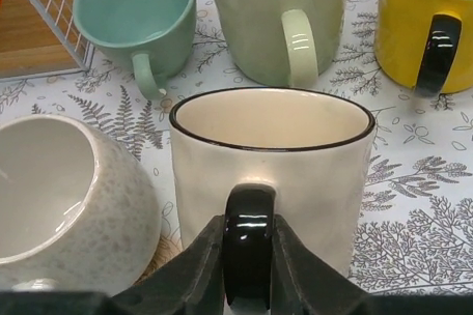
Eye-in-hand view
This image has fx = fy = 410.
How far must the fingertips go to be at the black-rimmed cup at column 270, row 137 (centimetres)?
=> Straight-line range from the fingertips to the black-rimmed cup at column 270, row 137: 5.8 cm.
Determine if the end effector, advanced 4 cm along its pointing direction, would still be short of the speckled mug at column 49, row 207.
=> Yep.
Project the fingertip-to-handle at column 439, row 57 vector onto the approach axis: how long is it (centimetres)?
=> Projected onto the approach axis, the distance from the fingertips to the handle at column 439, row 57 comes to 9.4 cm.
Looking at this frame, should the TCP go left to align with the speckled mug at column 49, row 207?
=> Yep.
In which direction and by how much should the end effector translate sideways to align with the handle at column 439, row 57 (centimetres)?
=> Seen from the wrist camera, the handle at column 439, row 57 is offset from the fingertips by 9.5 cm to the right.
